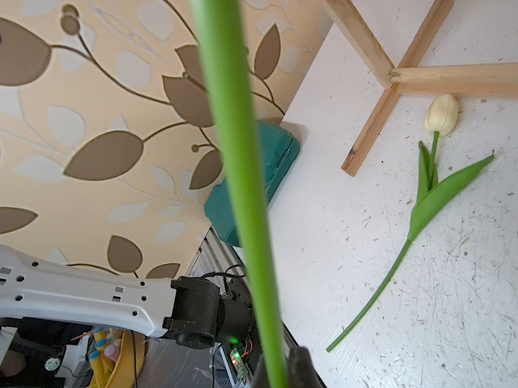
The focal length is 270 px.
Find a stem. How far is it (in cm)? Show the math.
Location: (369, 304)
Opposite edges: (333, 348), (411, 243)
Size in pixels = sqrt((411 - 333)^2 + (348 - 243)^2) = 131 px
Real size: about 15.3 cm
Distance = focal length * real size / size in pixels = 270 * 15.3 / 131 = 31.5 cm
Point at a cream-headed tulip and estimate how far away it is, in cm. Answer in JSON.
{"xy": [440, 121], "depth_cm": 30.7}
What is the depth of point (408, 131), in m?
0.367
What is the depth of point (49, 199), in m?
0.532
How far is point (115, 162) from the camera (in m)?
0.561
